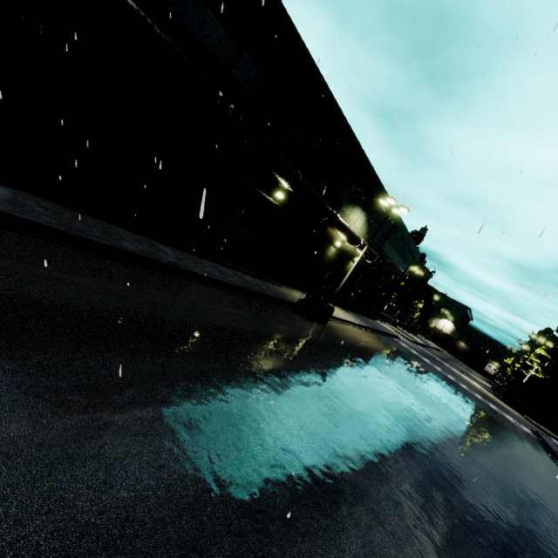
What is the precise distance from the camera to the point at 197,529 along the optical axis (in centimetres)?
297

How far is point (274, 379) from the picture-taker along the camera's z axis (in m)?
7.00

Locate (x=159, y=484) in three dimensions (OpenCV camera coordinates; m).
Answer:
(-1.36, 2.33, 3.17)

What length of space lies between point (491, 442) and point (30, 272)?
63.5 feet

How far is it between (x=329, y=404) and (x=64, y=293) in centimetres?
662

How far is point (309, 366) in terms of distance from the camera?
923 cm

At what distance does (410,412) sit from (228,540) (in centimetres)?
986

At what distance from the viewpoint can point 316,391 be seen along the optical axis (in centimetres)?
773

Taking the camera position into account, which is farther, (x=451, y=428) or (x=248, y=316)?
(x=451, y=428)

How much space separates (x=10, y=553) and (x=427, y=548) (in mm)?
5695

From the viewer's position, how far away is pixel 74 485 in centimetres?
271

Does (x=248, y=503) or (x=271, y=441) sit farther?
(x=271, y=441)

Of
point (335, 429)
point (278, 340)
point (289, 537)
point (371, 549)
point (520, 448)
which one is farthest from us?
point (520, 448)

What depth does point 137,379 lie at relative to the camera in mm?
4414

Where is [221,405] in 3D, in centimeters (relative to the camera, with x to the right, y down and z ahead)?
(-102, 227, 498)

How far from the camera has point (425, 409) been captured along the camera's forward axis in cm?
1256

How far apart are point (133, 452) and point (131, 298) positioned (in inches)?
161

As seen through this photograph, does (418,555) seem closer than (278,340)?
Yes

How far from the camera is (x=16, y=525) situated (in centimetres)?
226

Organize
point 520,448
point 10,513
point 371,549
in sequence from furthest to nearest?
point 520,448, point 371,549, point 10,513

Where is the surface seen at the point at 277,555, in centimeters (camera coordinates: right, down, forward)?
(-1, 316, 319)

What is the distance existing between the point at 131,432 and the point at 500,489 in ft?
37.2

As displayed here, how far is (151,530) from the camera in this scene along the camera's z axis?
273cm
